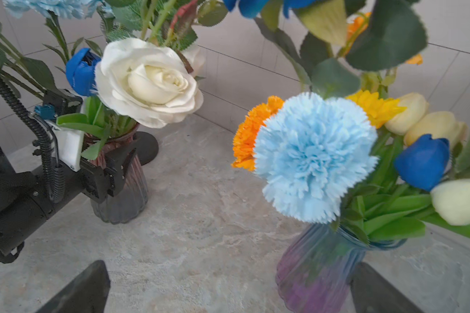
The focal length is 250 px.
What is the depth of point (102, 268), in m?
0.09
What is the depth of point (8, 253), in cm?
26.9
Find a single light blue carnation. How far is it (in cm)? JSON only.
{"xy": [312, 155], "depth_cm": 13.0}
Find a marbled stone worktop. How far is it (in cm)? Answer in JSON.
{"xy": [191, 242], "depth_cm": 45.6}
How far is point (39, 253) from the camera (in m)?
0.42
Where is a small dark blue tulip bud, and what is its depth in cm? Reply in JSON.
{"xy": [81, 71], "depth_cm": 21.3}
